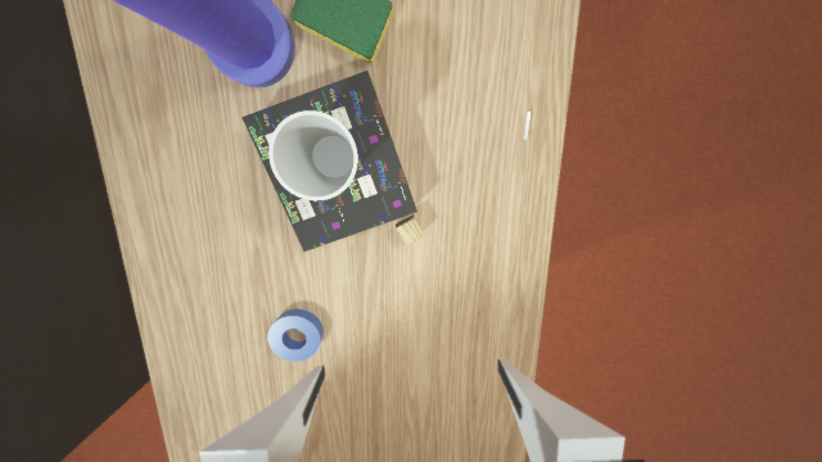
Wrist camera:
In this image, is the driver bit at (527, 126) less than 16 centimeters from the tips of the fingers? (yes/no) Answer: no
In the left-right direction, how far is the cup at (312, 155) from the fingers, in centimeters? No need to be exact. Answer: 10 left
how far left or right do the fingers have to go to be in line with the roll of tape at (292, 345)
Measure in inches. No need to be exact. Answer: 6 left
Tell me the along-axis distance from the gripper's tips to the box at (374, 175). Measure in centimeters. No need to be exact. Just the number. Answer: 22
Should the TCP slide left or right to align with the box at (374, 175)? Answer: left
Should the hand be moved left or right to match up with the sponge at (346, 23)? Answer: left
